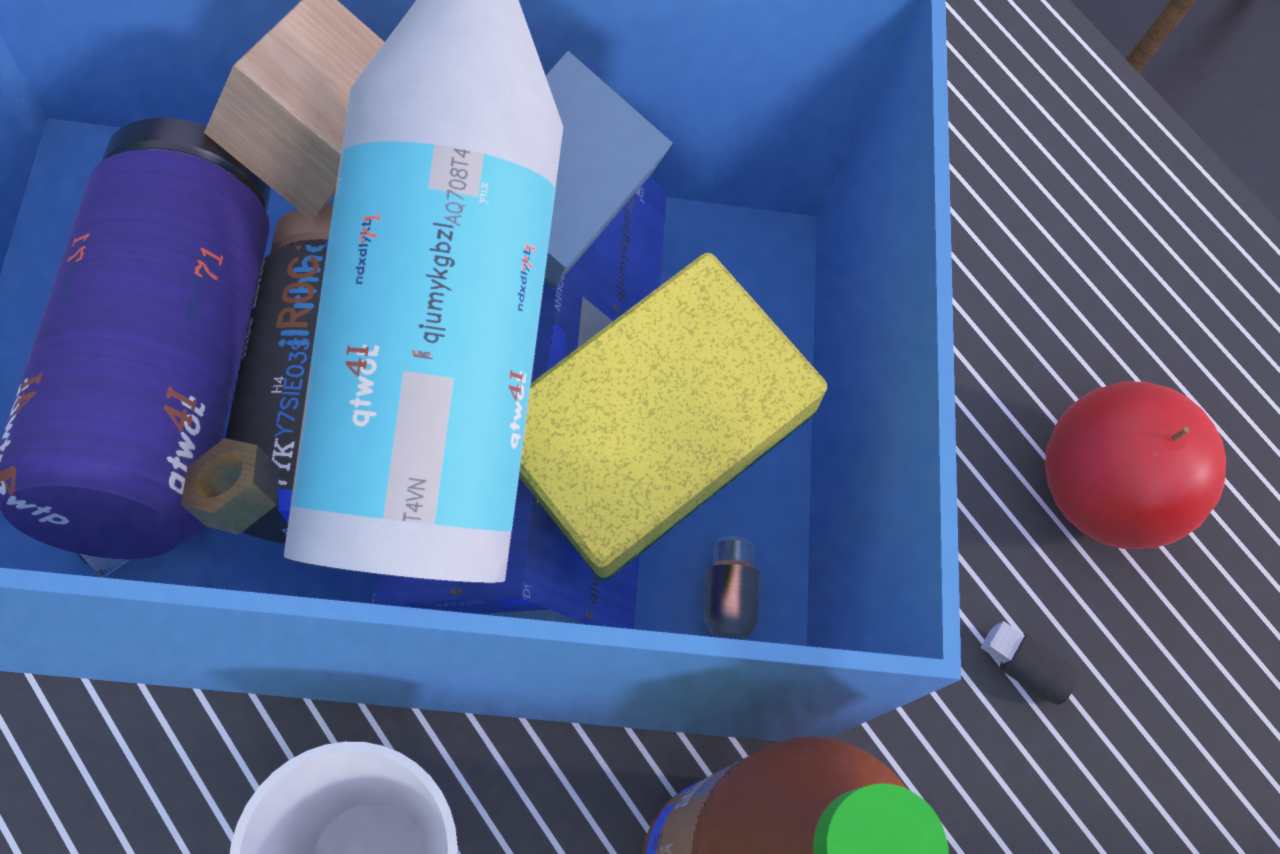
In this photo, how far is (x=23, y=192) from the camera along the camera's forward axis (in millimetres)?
556

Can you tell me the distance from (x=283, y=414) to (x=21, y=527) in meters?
0.090

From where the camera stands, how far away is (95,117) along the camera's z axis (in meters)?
0.569

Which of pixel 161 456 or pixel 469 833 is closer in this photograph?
pixel 161 456

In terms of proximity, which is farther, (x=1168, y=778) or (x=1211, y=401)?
(x=1211, y=401)

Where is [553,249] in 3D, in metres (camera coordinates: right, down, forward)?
(-0.029, -0.060, 0.415)

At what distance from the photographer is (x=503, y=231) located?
0.352 m

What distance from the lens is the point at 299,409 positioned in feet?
1.406

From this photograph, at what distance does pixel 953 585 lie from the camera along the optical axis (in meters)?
0.366

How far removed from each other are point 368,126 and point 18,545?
0.269 metres

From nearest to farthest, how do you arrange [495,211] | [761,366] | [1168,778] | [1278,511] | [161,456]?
1. [495,211]
2. [161,456]
3. [761,366]
4. [1168,778]
5. [1278,511]

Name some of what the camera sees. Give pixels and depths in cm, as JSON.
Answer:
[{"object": "plug", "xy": [732, 590], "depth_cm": 50.7}]

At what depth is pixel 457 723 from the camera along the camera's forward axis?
1.640ft

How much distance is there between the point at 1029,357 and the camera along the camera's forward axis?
593mm

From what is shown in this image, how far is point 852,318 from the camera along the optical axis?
1.673ft

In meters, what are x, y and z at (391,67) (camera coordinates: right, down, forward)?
(-0.072, -0.104, 0.351)

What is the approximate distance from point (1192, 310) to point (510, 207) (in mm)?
409
